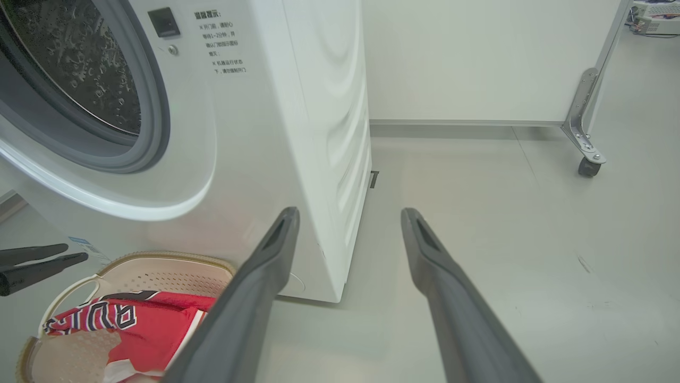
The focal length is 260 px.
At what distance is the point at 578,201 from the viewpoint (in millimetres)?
571

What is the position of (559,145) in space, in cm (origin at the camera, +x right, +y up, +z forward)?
(64.0, 13.0, 73.2)

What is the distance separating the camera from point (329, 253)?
36.1 centimetres

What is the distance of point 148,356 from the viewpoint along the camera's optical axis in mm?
318

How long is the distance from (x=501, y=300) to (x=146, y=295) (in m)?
0.543

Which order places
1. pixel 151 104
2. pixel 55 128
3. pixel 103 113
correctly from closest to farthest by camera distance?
pixel 151 104 < pixel 55 128 < pixel 103 113

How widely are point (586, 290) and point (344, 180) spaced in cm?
45.6

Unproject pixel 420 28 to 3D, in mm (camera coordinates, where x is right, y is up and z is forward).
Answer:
(202, 397, 632)

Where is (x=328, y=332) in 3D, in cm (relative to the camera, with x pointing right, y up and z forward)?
(-1.7, -23.2, 42.5)

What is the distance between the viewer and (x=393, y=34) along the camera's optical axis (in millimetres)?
656

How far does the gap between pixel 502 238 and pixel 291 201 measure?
1.531 feet

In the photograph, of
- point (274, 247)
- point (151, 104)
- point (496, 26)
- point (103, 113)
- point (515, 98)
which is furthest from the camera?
point (515, 98)

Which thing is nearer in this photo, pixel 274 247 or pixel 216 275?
pixel 274 247

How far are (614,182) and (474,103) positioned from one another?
0.384m

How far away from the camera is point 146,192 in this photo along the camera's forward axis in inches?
14.15

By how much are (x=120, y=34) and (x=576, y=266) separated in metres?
0.722

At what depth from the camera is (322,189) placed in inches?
12.56

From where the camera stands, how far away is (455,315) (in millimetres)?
62

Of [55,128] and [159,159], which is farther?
[55,128]

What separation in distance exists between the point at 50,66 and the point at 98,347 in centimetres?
43.3

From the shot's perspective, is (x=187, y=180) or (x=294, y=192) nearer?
(x=294, y=192)

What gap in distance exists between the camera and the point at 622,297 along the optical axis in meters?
0.406

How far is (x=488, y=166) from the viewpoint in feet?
2.307
